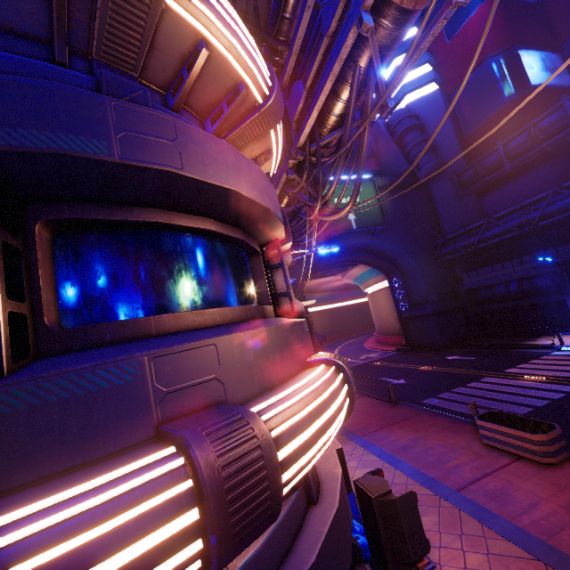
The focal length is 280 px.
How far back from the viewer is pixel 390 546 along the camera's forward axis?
200 inches

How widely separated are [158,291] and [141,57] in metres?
2.53

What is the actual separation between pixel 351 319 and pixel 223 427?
7308cm

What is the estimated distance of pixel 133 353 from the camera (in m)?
2.25

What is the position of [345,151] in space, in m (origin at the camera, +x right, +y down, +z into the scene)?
(1.69, -3.74, 8.00)

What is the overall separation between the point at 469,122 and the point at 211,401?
129ft

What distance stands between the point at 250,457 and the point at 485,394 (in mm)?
17008

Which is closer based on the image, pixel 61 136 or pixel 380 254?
pixel 61 136

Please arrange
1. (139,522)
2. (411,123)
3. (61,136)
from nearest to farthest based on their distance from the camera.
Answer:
(139,522)
(61,136)
(411,123)

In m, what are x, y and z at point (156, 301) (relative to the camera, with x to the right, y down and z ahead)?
(-1.40, 0.18, 3.11)

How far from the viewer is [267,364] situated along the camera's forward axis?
307 centimetres

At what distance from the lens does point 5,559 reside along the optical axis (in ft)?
4.03

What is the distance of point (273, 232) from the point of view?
5.10m

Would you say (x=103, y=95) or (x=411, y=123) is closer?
(x=103, y=95)

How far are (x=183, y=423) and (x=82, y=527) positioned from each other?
0.74 metres

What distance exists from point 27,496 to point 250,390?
5.41 feet

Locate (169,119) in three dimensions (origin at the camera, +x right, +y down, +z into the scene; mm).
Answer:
(-1196, -1713, 2955)

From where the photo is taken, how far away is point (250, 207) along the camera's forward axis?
3924mm

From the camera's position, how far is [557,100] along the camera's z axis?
86.3 ft

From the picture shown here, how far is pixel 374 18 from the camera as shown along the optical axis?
593 centimetres

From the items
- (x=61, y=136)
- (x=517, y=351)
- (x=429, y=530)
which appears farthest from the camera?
(x=517, y=351)

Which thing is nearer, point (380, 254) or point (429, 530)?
point (429, 530)

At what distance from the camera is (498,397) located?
45.0 ft
